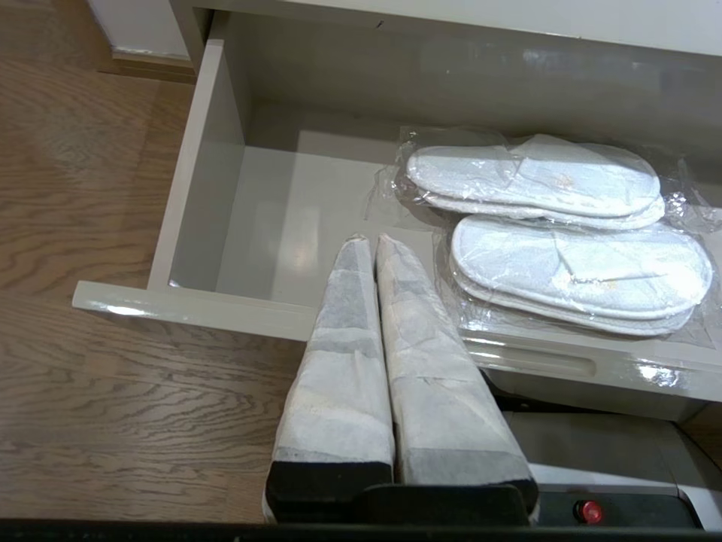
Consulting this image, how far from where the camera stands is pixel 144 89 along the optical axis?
1066 millimetres

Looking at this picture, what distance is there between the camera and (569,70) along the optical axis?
1.512ft

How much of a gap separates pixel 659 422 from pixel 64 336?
0.99 m

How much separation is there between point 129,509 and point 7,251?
1.831ft

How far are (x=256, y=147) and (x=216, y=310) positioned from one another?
327mm

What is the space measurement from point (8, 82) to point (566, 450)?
1.30 meters

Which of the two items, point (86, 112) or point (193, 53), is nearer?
point (193, 53)

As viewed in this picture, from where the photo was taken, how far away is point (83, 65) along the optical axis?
107.4 cm

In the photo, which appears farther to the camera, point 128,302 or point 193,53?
point 193,53

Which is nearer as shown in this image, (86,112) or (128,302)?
(128,302)

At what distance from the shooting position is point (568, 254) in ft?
1.76

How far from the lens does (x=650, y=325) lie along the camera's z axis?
53.4 centimetres

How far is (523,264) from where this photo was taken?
0.53 metres

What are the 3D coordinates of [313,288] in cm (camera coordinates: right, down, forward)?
(-5.3, 2.0, 55.0)

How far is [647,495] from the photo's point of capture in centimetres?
64.6

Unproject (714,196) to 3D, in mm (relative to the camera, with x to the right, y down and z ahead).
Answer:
(419, -88, 608)

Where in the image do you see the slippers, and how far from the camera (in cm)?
(564, 232), 54.3 cm

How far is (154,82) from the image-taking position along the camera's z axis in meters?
1.07
